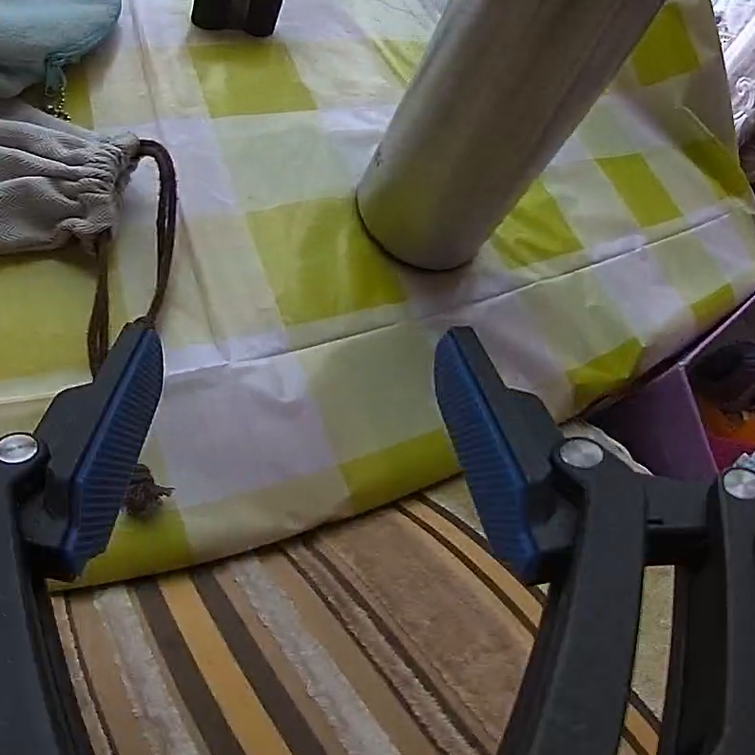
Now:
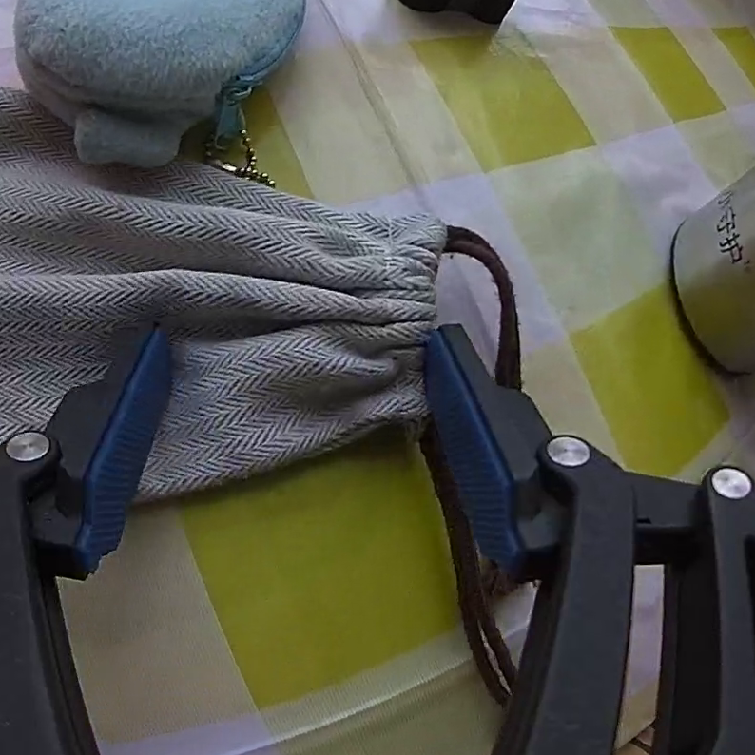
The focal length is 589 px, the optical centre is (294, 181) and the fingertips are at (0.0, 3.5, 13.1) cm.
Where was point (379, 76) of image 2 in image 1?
[157, 64]
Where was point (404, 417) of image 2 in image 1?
[77, 230]
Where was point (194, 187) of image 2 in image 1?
[25, 116]
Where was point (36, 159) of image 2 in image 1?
out of view
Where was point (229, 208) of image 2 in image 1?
[37, 117]
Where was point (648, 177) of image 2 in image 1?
[358, 131]
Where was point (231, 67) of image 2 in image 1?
[51, 46]
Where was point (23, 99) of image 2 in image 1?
out of view
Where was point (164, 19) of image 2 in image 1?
[20, 20]
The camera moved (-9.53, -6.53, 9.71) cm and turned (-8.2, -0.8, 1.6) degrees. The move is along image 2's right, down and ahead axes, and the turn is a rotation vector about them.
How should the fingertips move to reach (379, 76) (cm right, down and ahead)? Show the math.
In image 1: (157, 64)
Lens distortion: small
Without the rotation = (157, 64) rotated by (8.2, 0.8, -1.6) degrees = (156, -22)
Disparity in x = 156 − 379 = -223 px
Pixels from centre = 156 − 294 = -138 px
Depth = (focal length × move right − pixels from centre × move ahead) / disparity = (589 × (-9.53) − (-138) × 9.71) / (-223) = (-5613.17 − (-1339.98)) / (-223) = -4273.19 / (-223) = 19.2 cm
Right of the camera = (x − centre x) × depth / focal length = (379 − 294) × 19.2 / 589 = 2.8 cm
Down from the camera = (y − centre y) × depth / focal length = (76 − 181) × 19.2 / 589 = -3.4 cm
Offset = (right, down, depth) − fingertips = (2.8, -3.4, 19.2) − (0.0, 3.5, 13.1) = (2.8, -6.9, 6.1) cm
Between the fingers? no
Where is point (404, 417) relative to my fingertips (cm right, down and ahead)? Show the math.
In image 1: (77, 230)
Lens distortion: noticeable, but triangulation still works here
Without the rotation = (77, 230) rotated by (8.2, 0.8, -1.6) degrees = (87, 151)
Disparity in x = 87 − 404 = -317 px
Pixels from centre = 87 − 294 = -207 px
Depth = (focal length × move right − pixels from centre × move ahead) / disparity = (589 × (-9.53) − (-207) × 9.71) / (-317) = (-5613.17 − (-2009.97)) / (-317) = -3603.2 / (-317) = 11.4 cm
Right of the camera ≈ 2.3 cm
Down from the camera ≈ 4.9 cm
Offset = (right, down, depth) − fingertips = (2.3, 4.9, 11.4) − (0.0, 3.5, 13.1) = (2.3, 1.4, -1.7) cm
Between the fingers? maybe
